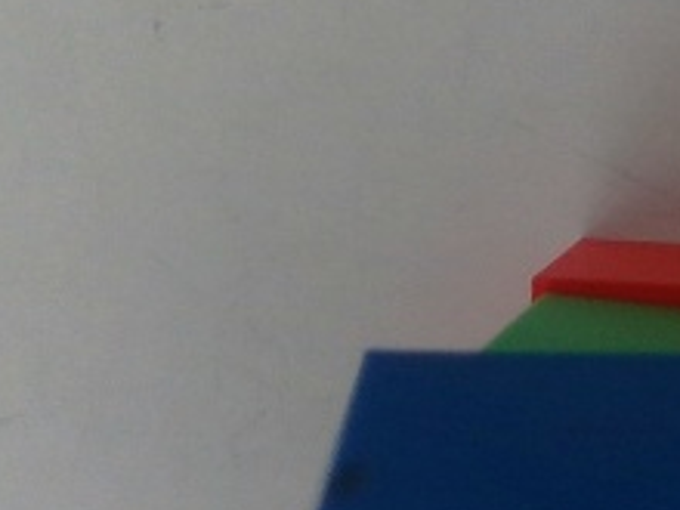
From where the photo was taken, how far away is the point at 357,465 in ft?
0.36

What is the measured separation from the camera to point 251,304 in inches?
9.95

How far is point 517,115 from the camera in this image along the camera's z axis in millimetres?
237

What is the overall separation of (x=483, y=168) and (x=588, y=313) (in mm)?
46

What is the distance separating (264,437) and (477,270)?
0.163 ft

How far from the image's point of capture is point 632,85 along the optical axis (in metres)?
0.23

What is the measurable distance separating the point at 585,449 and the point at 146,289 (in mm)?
156

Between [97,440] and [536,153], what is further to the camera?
[97,440]

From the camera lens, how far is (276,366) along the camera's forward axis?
253 millimetres

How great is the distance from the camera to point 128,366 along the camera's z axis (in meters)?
0.26

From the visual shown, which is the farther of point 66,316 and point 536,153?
point 66,316

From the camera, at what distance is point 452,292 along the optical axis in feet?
0.80

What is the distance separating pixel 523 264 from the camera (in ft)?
0.79

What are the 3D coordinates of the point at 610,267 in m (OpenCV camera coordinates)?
(0.042, 0.002, 0.214)

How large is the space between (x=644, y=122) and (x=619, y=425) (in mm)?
126

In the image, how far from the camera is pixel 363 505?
10.4 cm

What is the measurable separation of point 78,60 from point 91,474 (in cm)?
7.3

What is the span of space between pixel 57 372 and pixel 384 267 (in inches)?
2.46

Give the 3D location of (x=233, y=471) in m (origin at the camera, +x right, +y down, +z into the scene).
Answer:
(-0.019, 0.039, 0.257)

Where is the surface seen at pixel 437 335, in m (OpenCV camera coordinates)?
(0.017, 0.014, 0.244)
